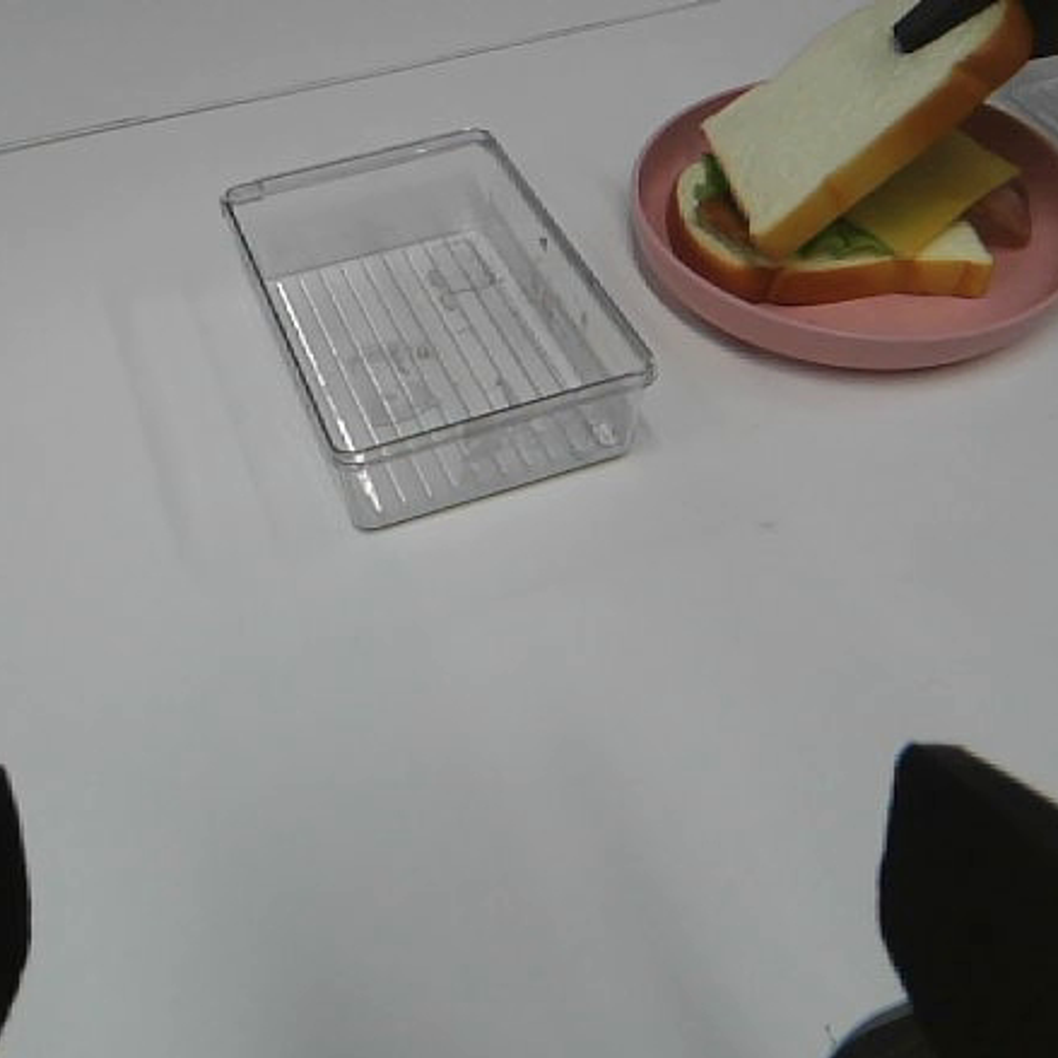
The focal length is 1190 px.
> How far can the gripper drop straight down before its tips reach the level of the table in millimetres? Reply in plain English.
The drop is 245 millimetres.
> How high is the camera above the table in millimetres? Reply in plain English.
The camera is at 357 millimetres.
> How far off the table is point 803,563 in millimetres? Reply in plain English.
Its height is 0 millimetres.
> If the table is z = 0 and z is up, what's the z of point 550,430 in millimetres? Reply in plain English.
Its height is 26 millimetres.
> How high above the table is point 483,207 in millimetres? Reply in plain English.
Its height is 18 millimetres.
